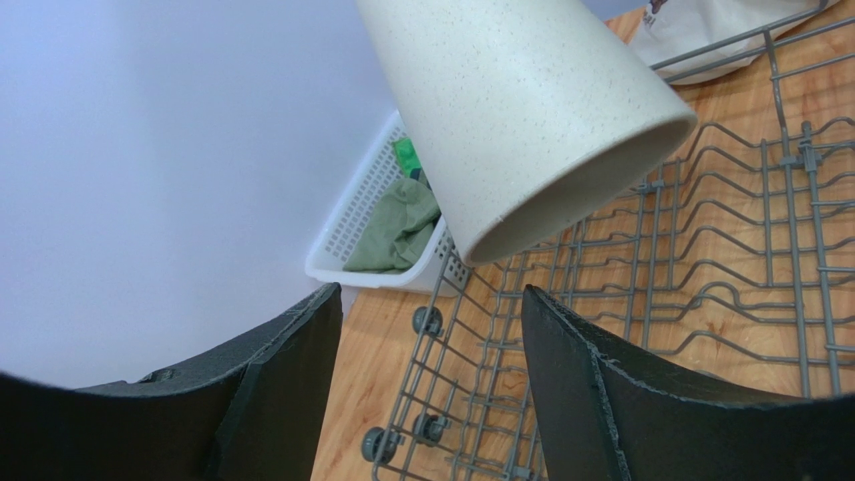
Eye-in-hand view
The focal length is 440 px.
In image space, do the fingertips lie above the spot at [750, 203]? No.
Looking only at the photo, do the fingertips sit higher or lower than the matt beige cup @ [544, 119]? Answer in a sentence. In the photo, the fingertips appear lower than the matt beige cup @ [544, 119].
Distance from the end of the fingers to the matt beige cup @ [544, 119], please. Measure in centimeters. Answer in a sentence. From the end effector fingertips to the matt beige cup @ [544, 119] it is 6.9 centimetres.
